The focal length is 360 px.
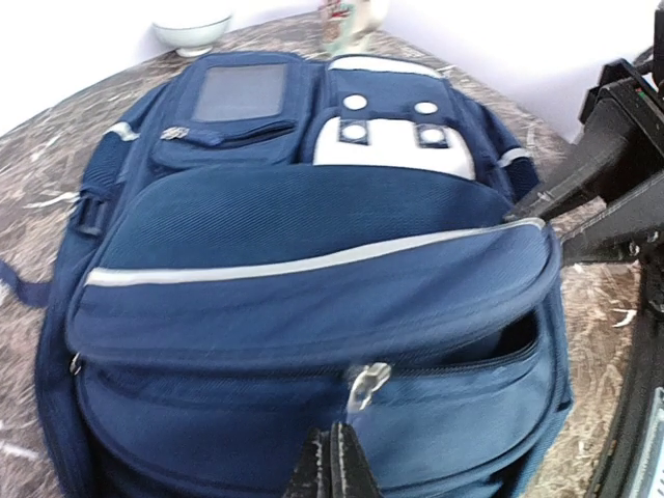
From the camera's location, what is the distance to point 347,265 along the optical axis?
0.13m

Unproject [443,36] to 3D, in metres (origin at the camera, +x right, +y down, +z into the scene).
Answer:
(0.238, -0.421, 0.588)

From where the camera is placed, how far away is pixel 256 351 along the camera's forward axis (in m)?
0.11

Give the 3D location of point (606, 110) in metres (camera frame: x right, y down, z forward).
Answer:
(0.129, -0.063, 0.117)

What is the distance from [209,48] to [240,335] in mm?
480

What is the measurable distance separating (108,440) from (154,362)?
0.05 meters

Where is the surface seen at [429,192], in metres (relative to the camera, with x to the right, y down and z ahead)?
(0.062, -0.034, 0.199)

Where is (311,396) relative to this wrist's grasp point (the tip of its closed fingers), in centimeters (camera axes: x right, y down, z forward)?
(-0.6, -0.6, 1.7)

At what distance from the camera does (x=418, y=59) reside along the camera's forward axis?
53.1 cm

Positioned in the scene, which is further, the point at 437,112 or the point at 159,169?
the point at 437,112

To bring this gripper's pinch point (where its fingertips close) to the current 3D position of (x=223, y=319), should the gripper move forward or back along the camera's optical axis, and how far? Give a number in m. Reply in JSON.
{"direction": "forward", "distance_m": 0.034}

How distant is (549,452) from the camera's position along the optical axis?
20.2 centimetres

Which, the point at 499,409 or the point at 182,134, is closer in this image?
the point at 499,409

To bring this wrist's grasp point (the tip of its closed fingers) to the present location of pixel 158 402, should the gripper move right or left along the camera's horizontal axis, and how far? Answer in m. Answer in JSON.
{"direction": "left", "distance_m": 0.068}

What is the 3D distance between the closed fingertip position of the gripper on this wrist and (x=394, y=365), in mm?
30

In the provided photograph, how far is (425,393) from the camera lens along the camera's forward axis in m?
0.11

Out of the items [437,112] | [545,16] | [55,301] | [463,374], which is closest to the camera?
[463,374]

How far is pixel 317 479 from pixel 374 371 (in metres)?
0.04

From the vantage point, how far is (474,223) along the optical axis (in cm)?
18.1

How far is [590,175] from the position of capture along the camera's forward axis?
117mm

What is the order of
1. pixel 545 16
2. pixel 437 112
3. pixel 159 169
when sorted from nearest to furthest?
1. pixel 159 169
2. pixel 437 112
3. pixel 545 16

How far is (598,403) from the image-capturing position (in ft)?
0.75

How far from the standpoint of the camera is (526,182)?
0.26 metres

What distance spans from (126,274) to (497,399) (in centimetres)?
17.8

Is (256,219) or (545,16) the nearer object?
(256,219)

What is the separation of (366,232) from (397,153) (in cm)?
8.8

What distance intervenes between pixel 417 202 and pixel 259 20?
57.2 cm
